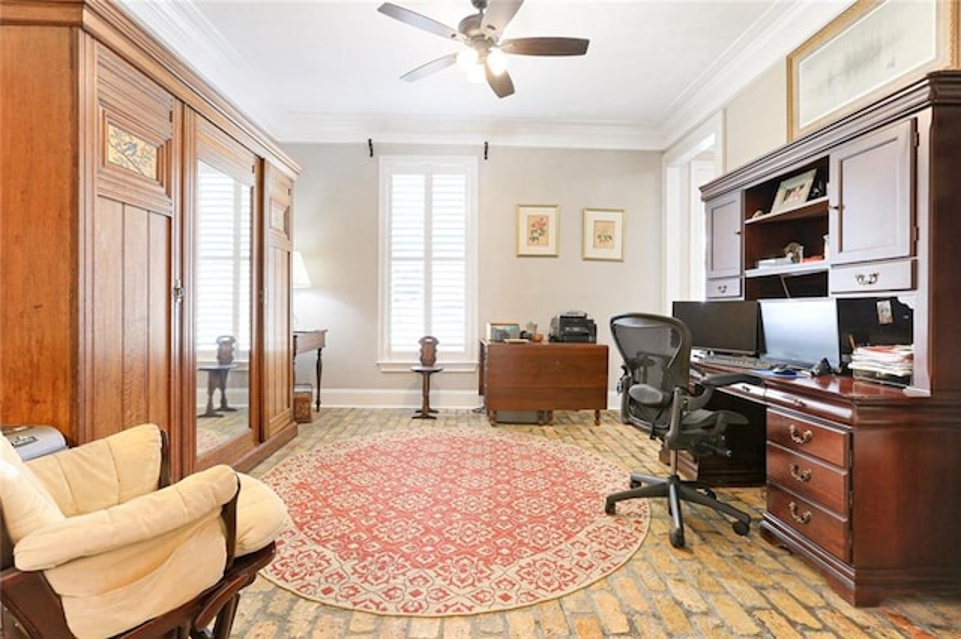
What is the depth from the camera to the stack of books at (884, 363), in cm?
178.5
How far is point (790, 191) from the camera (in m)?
2.520
